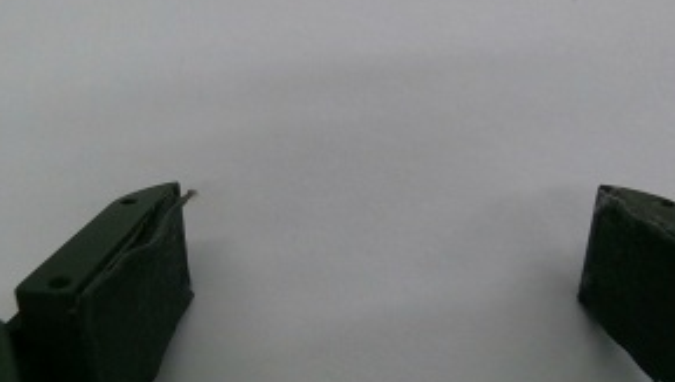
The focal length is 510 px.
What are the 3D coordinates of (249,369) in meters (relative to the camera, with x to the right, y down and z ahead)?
(-0.022, 0.044, 0.124)

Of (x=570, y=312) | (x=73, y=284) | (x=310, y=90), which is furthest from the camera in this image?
(x=310, y=90)

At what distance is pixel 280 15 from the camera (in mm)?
175

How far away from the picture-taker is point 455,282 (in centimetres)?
13.3

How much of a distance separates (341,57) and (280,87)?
0.074 feet

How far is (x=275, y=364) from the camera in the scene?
0.124m

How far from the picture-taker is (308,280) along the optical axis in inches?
5.27

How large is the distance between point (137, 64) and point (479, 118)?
0.111m

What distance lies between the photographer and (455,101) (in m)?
0.159

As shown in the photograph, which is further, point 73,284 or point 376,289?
point 376,289

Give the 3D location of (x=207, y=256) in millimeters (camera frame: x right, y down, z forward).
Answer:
(-35, 18, 137)

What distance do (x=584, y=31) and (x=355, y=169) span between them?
0.305 ft

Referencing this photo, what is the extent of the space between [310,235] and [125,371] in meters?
0.070

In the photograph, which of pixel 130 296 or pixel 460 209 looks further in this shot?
pixel 460 209

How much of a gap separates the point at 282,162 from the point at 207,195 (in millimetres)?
24

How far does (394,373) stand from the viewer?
123 millimetres

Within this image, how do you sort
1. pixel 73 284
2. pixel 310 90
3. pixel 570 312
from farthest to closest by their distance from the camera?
pixel 310 90 > pixel 570 312 > pixel 73 284

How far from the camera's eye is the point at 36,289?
0.216ft

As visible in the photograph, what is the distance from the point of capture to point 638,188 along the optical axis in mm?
146

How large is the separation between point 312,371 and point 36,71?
13.1 cm

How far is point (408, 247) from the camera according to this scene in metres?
0.138

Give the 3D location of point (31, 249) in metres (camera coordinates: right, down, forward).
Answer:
(-0.084, 0.016, 0.139)

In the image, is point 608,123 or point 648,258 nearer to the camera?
point 648,258
